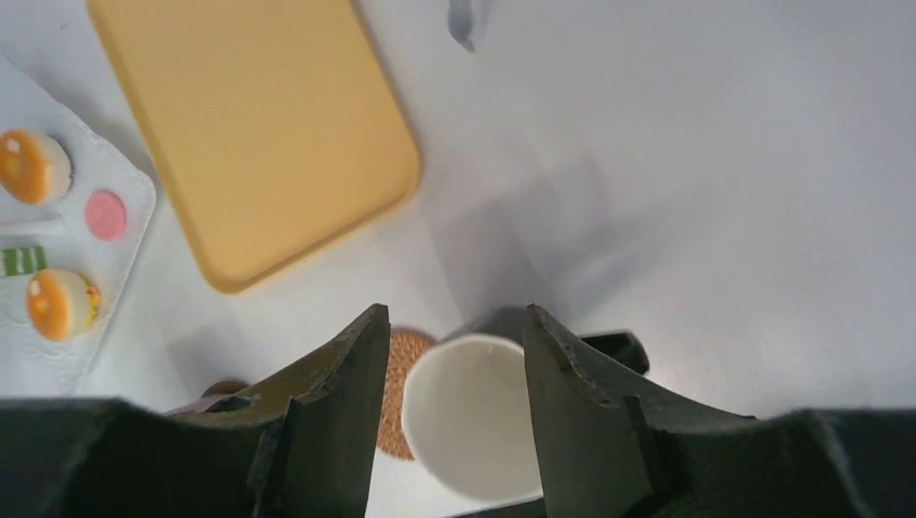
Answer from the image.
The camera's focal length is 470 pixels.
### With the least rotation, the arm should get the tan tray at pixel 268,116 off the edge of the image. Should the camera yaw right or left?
right

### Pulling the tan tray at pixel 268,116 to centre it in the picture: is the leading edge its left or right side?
right

